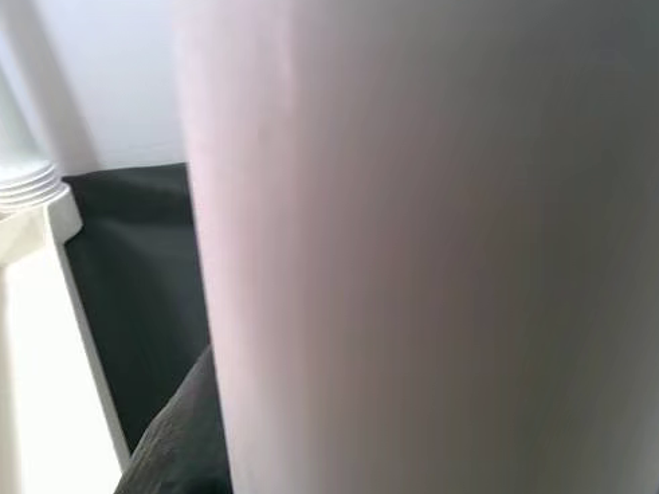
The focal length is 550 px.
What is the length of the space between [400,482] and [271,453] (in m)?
0.01

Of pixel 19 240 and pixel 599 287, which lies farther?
pixel 19 240

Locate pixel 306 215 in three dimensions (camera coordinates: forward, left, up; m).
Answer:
(0.048, 0.002, 0.003)

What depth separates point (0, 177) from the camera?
406 millimetres

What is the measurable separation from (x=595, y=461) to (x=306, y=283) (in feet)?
0.12

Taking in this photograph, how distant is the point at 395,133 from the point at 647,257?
0.03m

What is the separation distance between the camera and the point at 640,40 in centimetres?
4.1

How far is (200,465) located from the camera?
61 mm

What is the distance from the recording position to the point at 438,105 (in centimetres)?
4.2

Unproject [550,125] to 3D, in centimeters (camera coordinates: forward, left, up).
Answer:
(4.3, -1.8, 1.0)

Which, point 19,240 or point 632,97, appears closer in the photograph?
point 632,97

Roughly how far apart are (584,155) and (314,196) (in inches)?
0.89

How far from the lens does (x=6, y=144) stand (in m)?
0.41

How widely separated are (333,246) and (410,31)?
19mm

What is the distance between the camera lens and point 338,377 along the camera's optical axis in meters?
0.05

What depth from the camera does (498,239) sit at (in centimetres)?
4.6

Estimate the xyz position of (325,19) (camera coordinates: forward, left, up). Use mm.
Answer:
(42, 0, 18)

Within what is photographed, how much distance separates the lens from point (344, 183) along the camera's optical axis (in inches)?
1.80

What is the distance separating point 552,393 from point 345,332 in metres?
0.02

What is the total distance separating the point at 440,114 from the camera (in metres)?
0.04

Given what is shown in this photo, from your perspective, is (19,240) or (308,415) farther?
(19,240)
